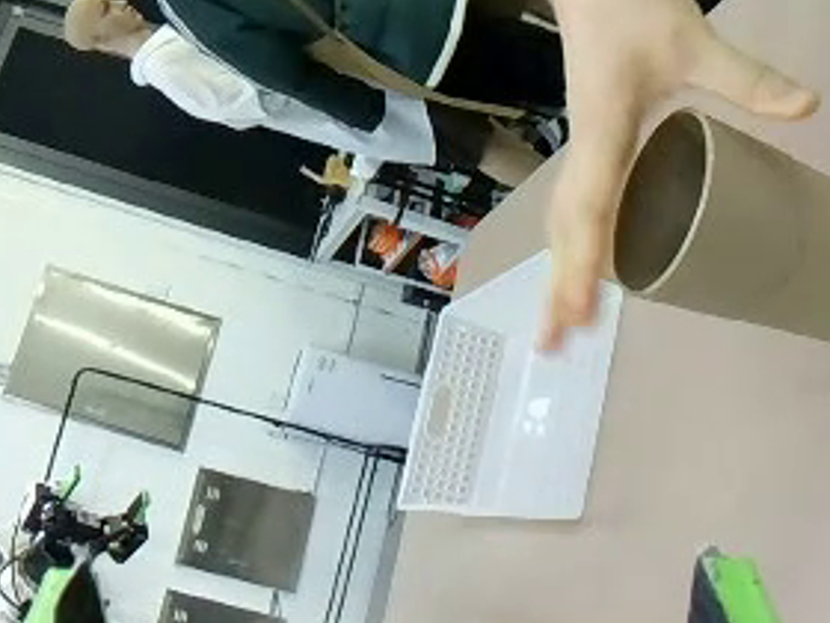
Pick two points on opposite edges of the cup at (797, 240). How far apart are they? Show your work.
Real size ≈ 7.1 cm
Edge pixels: (776, 326), (815, 171)
Size in the image = √((815 - 776)² + (326 - 171)²) = 160 px
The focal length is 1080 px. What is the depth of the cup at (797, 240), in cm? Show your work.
Depth = focal length × real size / size in the image = 1080 × 7.1 / 160 = 47.9 cm
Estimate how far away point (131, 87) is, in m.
4.446
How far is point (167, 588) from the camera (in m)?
3.899
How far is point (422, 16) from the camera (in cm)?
215.1
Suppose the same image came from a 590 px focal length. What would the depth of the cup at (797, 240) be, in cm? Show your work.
Depth = focal length × real size / size in the image = 590 × 7.1 / 160 = 26.2 cm
